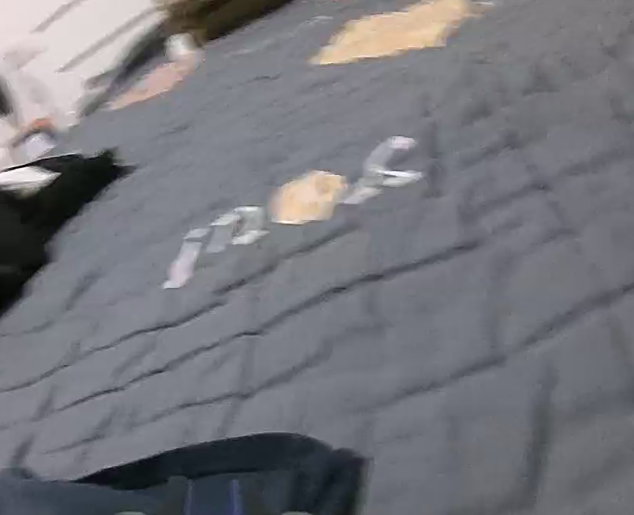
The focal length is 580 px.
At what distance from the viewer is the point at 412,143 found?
16.51 inches

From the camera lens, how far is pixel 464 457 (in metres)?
0.205

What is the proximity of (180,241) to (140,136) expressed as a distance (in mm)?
486

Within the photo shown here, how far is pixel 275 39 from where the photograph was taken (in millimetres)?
974

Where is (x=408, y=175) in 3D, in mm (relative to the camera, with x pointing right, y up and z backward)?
(61, 55, -386)

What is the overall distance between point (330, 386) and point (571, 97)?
0.264m

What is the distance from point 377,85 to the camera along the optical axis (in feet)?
1.827

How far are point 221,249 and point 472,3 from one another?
467 millimetres

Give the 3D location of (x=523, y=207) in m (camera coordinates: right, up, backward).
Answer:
(0.113, 0.030, -0.307)

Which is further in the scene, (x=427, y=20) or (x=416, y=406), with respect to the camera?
(x=427, y=20)

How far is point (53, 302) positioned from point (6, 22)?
5.142ft

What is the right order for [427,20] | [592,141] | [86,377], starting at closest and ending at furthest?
[592,141]
[86,377]
[427,20]

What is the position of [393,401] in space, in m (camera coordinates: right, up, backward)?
(0.033, -0.060, -0.245)

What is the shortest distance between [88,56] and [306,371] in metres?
1.672

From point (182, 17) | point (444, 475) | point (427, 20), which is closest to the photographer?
point (444, 475)

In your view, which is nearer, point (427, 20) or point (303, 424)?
point (303, 424)

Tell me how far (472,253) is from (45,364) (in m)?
0.326

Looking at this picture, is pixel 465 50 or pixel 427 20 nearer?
pixel 465 50

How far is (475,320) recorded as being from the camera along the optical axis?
260mm

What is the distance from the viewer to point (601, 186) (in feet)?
0.943

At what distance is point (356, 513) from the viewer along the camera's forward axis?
205 mm

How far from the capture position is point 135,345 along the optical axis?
0.376m

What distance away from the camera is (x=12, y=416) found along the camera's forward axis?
0.375m
